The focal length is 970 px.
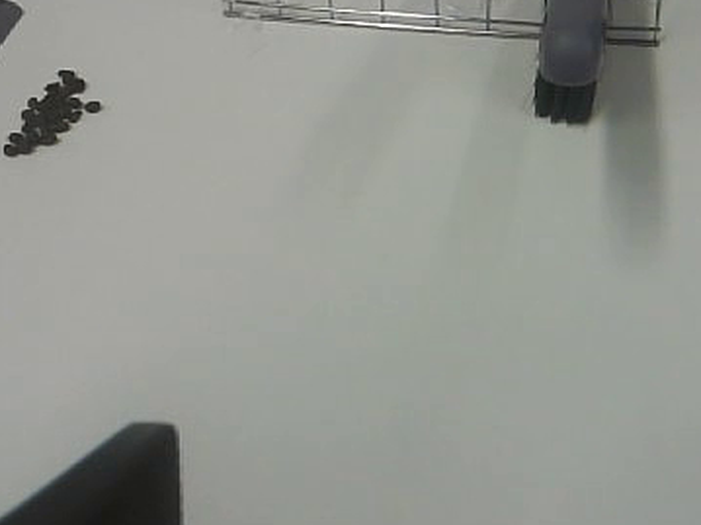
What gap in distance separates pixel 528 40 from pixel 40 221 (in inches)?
12.62

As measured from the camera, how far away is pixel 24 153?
0.591 metres

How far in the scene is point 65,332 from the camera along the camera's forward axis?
0.491 metres

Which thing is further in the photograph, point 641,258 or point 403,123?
point 403,123

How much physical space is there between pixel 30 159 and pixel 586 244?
1.052 ft

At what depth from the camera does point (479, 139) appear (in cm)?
56.7

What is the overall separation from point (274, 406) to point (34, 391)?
0.361ft

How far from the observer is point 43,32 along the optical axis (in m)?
0.681

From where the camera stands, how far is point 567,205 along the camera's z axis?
520 mm

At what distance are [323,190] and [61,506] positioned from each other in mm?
454

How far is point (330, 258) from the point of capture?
50.9cm

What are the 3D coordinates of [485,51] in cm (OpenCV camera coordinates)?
(8.8, -13.8, 63.0)

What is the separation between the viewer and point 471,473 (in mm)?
413

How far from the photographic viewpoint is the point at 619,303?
46.9cm

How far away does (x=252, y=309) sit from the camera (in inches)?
19.28

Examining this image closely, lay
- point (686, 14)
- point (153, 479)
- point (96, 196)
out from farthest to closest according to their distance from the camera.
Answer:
point (686, 14) > point (96, 196) > point (153, 479)

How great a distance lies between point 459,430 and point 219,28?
363 mm

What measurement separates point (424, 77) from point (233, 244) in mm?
179

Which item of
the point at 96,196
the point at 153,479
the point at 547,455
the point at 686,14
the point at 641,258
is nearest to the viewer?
the point at 153,479

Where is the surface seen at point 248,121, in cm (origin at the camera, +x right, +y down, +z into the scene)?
(-6.1, -8.5, 59.7)

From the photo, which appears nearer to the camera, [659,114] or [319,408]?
[319,408]

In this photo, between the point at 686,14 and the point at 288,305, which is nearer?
the point at 288,305

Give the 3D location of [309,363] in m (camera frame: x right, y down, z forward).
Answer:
(-0.019, 0.047, 0.462)
